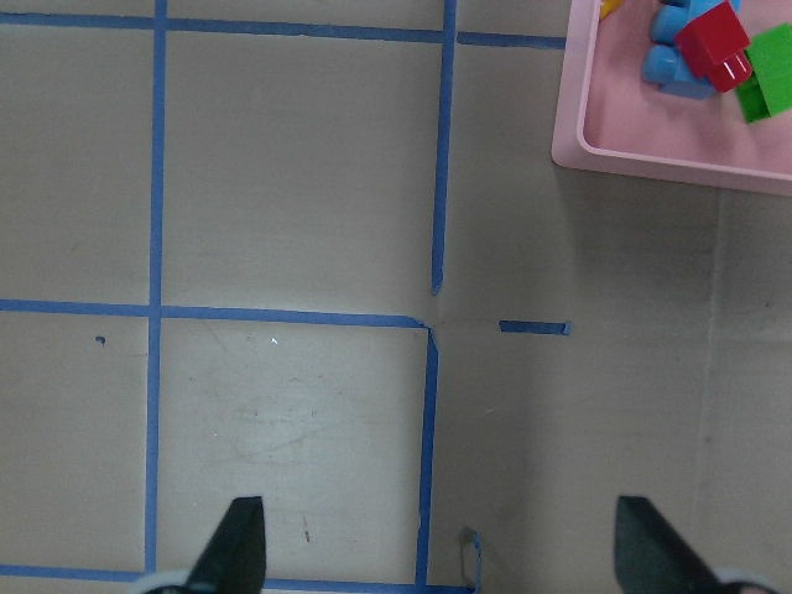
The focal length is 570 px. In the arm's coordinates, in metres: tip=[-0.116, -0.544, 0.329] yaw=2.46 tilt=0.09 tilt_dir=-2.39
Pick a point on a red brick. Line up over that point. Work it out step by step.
Red brick: pixel (718, 42)
Going straight down, the gripper lands at: (412, 357)
Error right in the picture ≈ 0.226 m
Error up in the picture ≈ 0.235 m
Picture right, in the arm's axes = (cos(yaw), sin(yaw)) = (cos(2.46), sin(2.46)) = (-0.777, 0.630)
Picture up, in the arm's axes = (-sin(yaw), cos(yaw)) = (-0.630, -0.777)
Move = error right · picture right + error up · picture up = 0.226 · (-0.777, 0.630) + 0.235 · (-0.630, -0.777) = (-0.324, -0.040) m
New position = tip + move = (-0.116, -0.544) + (-0.324, -0.040) = (-0.440, -0.584) m
Length of the move = √((-0.324)² + (-0.040)²) = 0.326 m
Lined up before moving (within 0.02 m)? 0.326 ≥ 0.02, so no
